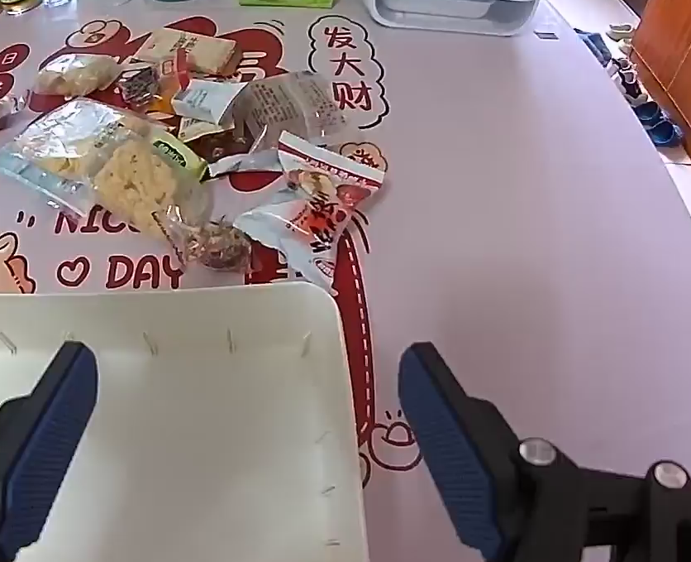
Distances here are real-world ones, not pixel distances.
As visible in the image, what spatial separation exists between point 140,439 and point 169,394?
0.132 ft

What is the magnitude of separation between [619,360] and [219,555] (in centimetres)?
36.5

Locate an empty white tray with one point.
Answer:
[113,307]

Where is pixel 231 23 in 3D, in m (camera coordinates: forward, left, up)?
(0.579, 0.140, 0.331)

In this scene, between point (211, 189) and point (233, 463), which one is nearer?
point (233, 463)

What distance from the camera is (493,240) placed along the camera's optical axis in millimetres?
458

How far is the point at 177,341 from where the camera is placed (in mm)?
349

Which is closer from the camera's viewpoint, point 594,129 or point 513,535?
point 513,535

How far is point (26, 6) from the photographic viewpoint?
1.837 feet

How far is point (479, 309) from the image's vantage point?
1.380ft

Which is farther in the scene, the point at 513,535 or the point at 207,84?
the point at 207,84

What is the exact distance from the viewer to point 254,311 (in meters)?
0.330

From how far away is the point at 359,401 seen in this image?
369mm

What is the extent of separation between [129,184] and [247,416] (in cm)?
20.6

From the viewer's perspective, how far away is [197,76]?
0.518m

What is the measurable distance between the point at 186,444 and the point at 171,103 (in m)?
0.336

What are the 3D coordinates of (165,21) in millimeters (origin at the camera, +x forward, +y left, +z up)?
(571, 229, 340)

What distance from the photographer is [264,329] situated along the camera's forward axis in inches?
13.84
